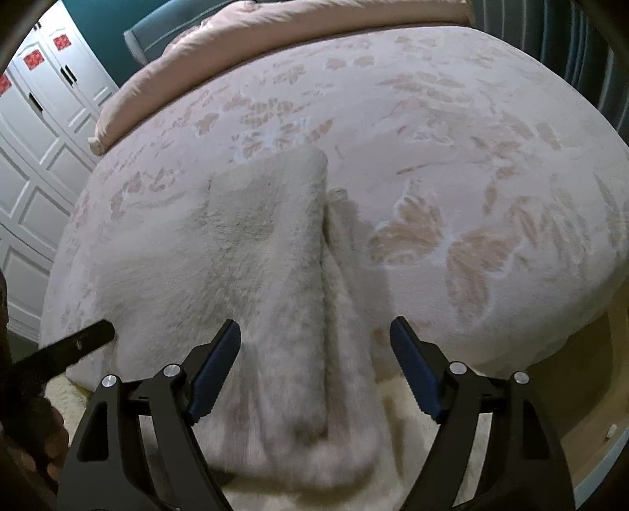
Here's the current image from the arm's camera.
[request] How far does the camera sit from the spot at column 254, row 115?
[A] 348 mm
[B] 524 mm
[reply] [A] 348 mm
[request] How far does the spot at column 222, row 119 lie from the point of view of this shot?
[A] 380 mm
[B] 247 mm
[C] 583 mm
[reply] [A] 380 mm
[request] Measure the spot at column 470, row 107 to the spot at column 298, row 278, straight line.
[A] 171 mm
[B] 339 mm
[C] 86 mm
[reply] [B] 339 mm
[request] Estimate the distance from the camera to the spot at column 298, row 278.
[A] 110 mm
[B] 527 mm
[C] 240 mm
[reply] [A] 110 mm
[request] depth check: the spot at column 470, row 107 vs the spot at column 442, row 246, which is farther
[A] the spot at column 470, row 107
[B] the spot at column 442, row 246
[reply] [A] the spot at column 470, row 107
